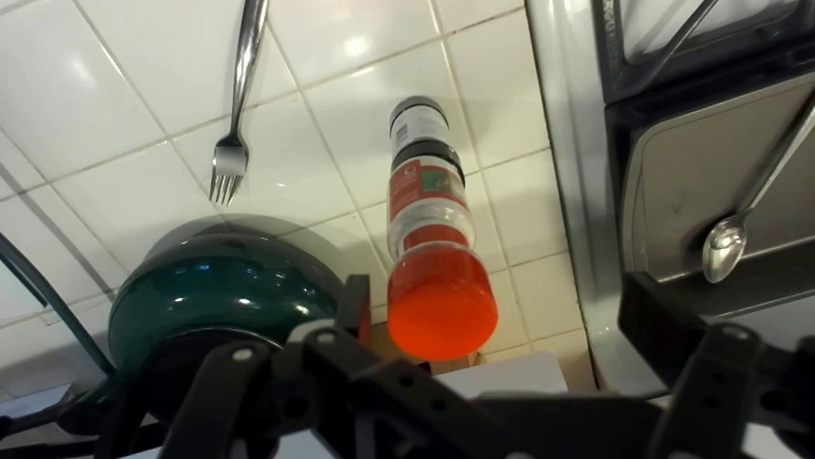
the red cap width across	42 mm
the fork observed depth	360 mm
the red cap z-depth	185 mm
